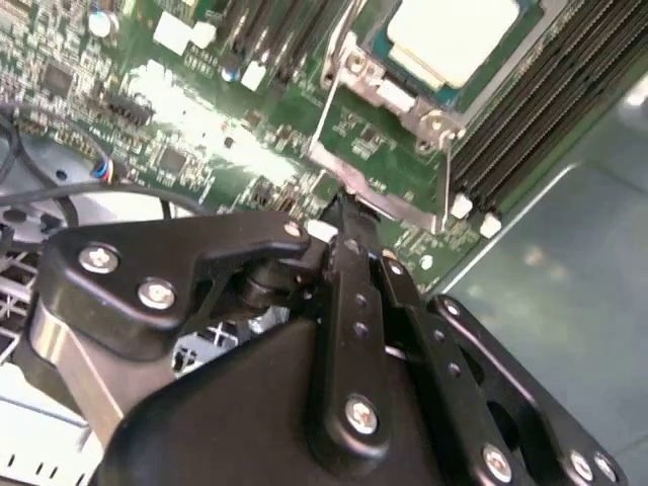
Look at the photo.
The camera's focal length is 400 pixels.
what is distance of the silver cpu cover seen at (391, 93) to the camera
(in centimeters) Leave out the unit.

17.9

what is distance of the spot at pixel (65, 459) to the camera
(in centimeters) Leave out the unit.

18.6

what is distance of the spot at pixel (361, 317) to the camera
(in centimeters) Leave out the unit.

8.6

